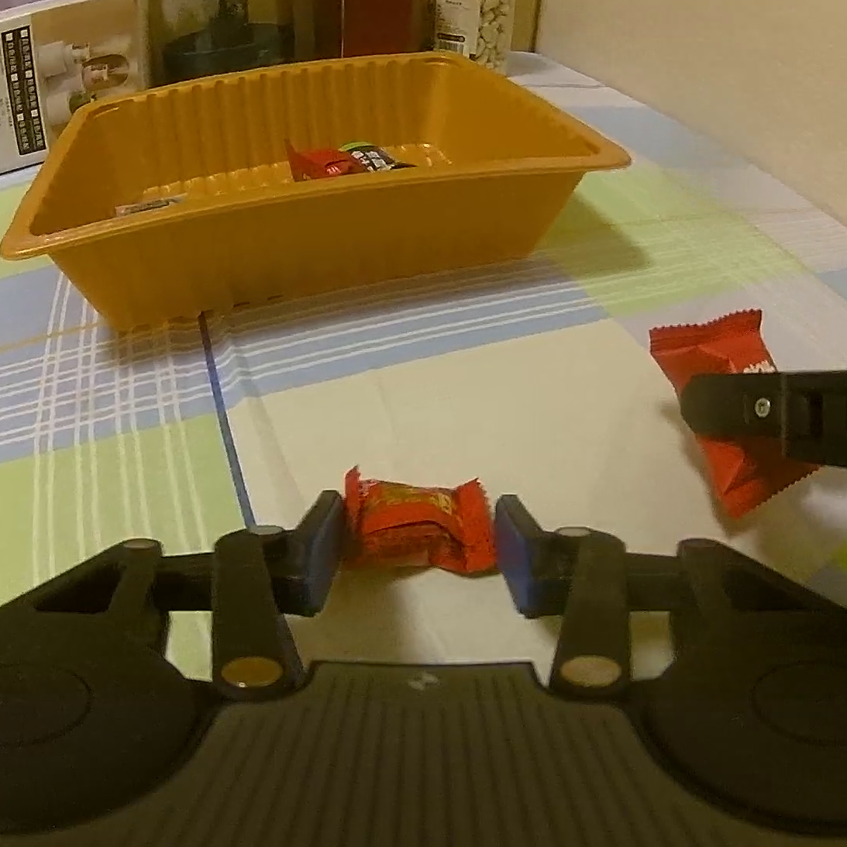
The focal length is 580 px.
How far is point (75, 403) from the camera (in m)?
0.206
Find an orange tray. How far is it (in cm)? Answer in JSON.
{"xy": [172, 261], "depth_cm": 21.2}
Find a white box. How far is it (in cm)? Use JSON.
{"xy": [12, 73], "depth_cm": 32.9}
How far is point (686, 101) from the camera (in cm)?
50.2
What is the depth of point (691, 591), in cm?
7.8
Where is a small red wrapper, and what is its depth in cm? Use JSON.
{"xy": [400, 524], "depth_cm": 15.8}
